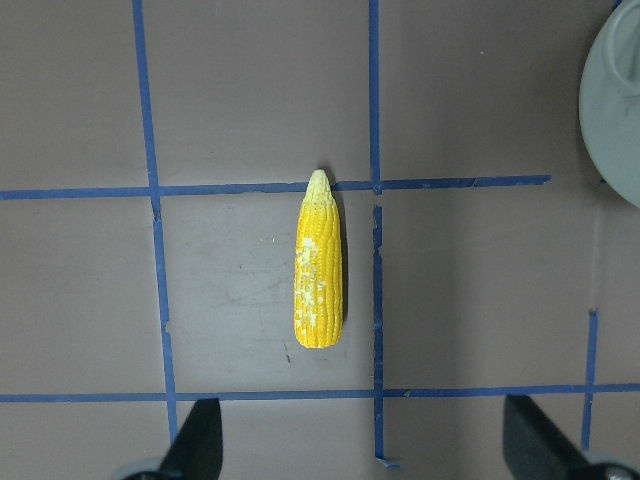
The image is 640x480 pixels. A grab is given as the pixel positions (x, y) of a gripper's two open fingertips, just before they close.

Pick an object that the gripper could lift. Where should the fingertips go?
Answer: [[287, 257], [351, 257]]

